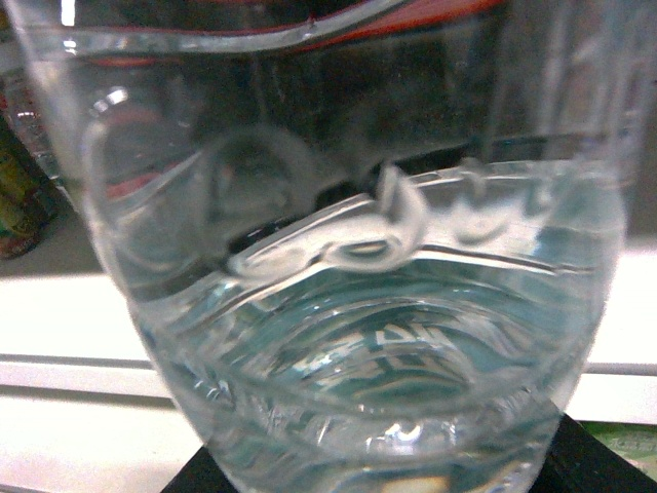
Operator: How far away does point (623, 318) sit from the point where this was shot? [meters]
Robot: Close to 0.248 m.
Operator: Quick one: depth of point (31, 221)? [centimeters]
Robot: About 53.3 cm.
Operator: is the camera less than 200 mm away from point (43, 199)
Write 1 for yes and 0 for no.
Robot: 0
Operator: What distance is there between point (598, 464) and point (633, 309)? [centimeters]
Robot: Roughly 23.3 cm.
